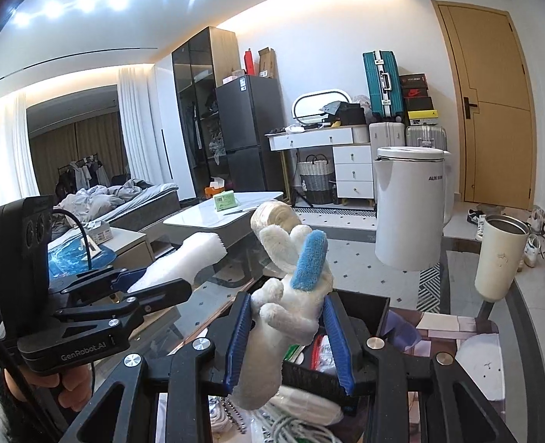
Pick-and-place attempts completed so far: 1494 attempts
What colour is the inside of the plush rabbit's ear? Light blue
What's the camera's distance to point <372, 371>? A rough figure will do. The depth is 61 mm.
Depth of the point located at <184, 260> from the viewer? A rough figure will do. The camera is 183 mm from the point located at <184, 260>.
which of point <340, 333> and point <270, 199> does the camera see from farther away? It's point <270, 199>.
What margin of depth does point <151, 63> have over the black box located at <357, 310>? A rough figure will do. Estimated 2612 mm.
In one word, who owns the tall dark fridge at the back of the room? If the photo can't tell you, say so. Unknown
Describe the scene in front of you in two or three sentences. A plush rabbit is held between two dark gripper fingers above a glass table with a black box, cables and other small items on it. Another black gripper is on the left, near a white roll-shaped object and a person's hand. Behind them is a living space with a bed, a dark fridge, a white desk with drawers, stacked suitcases and a wooden door.
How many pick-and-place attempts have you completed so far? 1494 attempts
